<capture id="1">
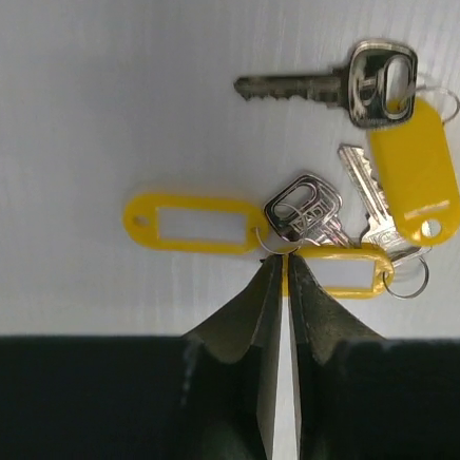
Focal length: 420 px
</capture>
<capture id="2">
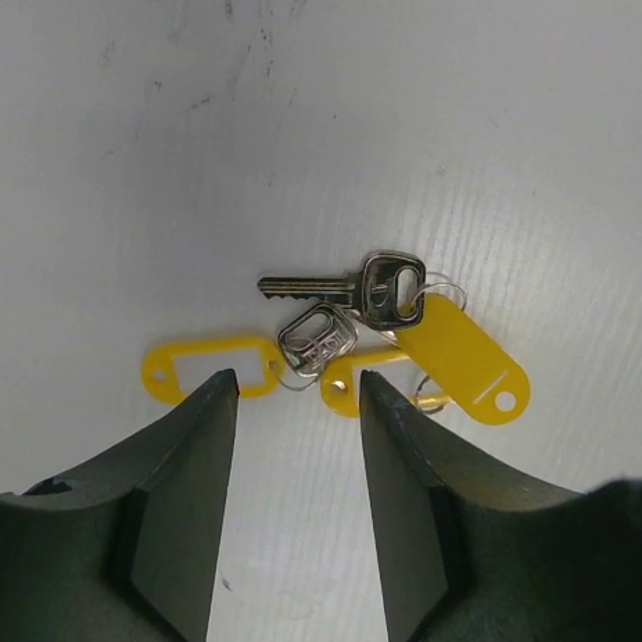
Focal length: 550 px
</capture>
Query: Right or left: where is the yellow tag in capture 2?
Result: right
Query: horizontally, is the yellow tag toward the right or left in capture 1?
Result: right
